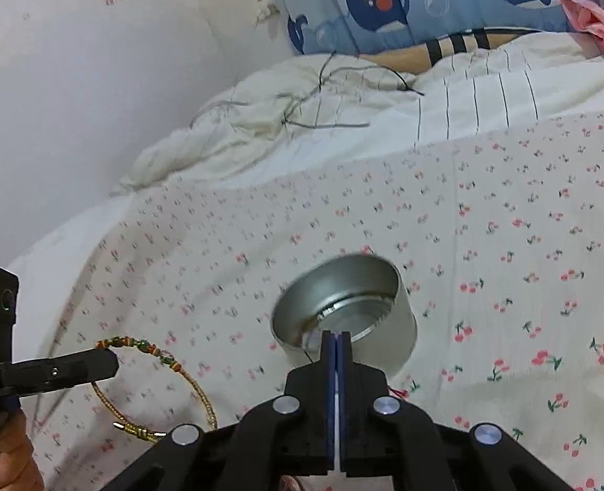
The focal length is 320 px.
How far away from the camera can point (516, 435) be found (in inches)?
4.66

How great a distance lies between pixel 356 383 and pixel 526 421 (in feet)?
0.383

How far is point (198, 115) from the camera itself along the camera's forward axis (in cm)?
87.7

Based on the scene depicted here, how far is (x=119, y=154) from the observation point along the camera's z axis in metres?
0.833

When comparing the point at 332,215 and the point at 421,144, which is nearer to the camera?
the point at 332,215

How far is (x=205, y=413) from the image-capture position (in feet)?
0.771

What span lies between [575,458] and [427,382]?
107 mm

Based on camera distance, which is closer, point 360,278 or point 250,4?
point 360,278

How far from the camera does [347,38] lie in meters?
0.891

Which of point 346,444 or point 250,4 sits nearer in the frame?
point 346,444

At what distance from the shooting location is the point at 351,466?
0.062 m

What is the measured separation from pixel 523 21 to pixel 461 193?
0.809 m

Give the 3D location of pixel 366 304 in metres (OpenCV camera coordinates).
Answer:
(0.053, 0.049, 0.259)

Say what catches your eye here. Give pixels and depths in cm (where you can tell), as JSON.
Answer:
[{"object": "gold braided bracelet", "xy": [152, 352]}, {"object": "wall", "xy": [48, 44]}, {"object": "crumpled cream duvet", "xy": [387, 117], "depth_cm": 57.6}]

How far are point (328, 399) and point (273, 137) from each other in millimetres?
821

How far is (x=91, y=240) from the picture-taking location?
19.02 inches

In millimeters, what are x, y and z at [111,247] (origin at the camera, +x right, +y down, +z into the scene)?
(-327, -2, 482)

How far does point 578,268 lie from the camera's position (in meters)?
0.165
